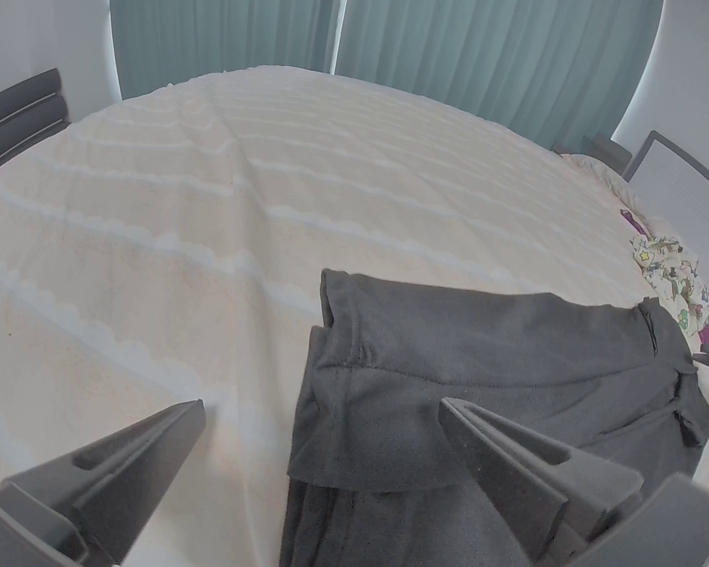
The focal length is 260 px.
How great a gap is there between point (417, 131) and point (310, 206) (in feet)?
1.284

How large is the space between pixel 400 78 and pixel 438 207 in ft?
4.456

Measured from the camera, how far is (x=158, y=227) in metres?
0.152

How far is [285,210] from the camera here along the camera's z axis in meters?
0.197

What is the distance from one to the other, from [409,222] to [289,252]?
4.58 inches

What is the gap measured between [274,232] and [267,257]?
0.027m

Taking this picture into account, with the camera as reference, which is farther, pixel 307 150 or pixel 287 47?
pixel 287 47

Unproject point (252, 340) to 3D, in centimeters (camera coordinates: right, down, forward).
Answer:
(-5.0, 2.9, 11.9)

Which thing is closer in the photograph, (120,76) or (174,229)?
(174,229)

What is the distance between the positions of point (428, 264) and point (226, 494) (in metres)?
0.189

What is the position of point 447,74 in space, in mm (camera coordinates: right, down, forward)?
(528, -1100, 1103)

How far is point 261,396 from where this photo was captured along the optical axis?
0.340 feet

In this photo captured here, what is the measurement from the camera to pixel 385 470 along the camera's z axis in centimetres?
9.0

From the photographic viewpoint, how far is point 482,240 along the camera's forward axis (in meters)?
0.243

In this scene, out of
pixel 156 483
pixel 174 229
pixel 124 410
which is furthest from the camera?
pixel 174 229

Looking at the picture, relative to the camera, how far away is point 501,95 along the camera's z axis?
1.142 m

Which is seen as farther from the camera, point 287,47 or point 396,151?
point 287,47

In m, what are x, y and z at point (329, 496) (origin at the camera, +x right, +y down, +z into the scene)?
(-0.007, 0.082, 0.081)

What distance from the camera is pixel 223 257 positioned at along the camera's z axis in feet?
0.497

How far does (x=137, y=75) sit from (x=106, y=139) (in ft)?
5.962

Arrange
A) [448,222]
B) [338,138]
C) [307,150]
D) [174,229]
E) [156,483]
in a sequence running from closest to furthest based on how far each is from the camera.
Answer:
[156,483] < [174,229] < [448,222] < [307,150] < [338,138]

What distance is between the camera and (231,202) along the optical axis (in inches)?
7.32

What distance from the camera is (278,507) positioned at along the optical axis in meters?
0.078
